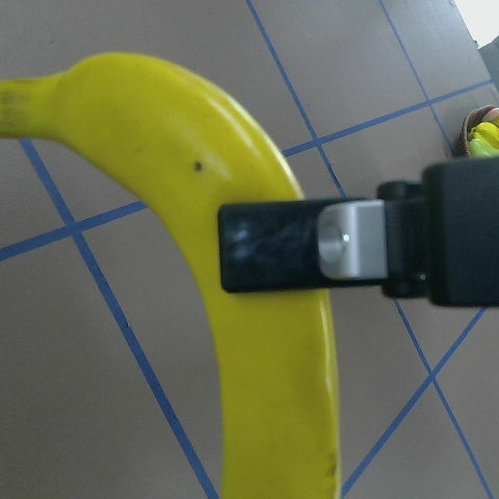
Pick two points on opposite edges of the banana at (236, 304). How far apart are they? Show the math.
Physical size ≈ 14.4 cm
Edges: (71, 68), (338, 449)
Size in the image = √((338 − 71)² + (449 − 68)²) = 465 px
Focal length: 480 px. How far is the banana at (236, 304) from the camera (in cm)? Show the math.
Depth = focal length × physical size / size in the image = 480 × 14.4 / 465 = 14.9 cm
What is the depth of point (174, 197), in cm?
14.4
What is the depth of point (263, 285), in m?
0.13
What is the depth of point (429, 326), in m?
0.78
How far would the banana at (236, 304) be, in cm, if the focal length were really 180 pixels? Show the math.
Depth = focal length × physical size / size in the image = 180 × 14.4 / 465 = 5.6 cm
